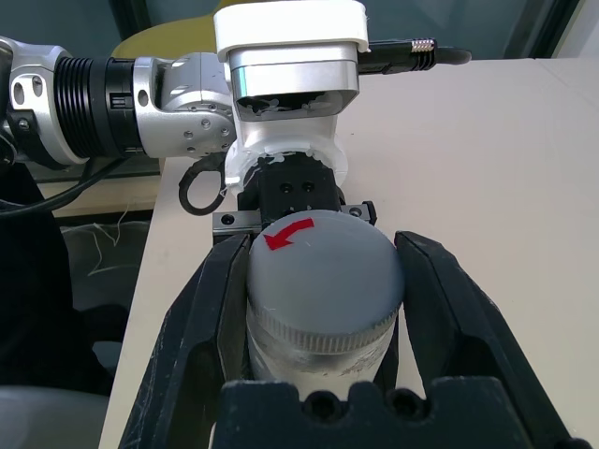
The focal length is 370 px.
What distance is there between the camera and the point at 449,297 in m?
0.088

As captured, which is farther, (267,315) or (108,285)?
(108,285)

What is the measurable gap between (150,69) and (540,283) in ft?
1.099

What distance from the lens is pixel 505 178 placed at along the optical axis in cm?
40.9

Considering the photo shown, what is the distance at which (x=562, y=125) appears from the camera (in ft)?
1.594

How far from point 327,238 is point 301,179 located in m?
0.056

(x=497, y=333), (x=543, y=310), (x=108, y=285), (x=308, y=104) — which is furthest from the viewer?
(x=108, y=285)

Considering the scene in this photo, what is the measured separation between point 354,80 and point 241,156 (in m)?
0.077

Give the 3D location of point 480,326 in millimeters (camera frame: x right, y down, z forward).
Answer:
(41, 22, 80)

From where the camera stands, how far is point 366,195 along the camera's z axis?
1.277 feet

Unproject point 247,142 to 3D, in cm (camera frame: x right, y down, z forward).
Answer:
(-2.4, -4.2, 18.9)

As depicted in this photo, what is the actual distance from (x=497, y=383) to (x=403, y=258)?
60 millimetres

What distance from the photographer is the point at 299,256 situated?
119mm

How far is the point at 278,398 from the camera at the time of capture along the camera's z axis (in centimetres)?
6.2

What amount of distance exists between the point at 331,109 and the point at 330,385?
111 millimetres

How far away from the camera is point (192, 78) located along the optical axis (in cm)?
21.0

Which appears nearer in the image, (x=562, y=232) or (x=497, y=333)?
(x=497, y=333)

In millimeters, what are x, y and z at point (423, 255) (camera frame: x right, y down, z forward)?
(37, 9, 105)

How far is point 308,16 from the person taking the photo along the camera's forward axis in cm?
12.4

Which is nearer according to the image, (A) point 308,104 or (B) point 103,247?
(A) point 308,104

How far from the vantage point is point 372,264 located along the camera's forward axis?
0.117 meters

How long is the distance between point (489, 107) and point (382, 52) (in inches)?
17.95

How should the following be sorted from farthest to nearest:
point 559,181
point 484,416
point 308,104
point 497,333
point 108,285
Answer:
point 108,285 → point 559,181 → point 308,104 → point 497,333 → point 484,416
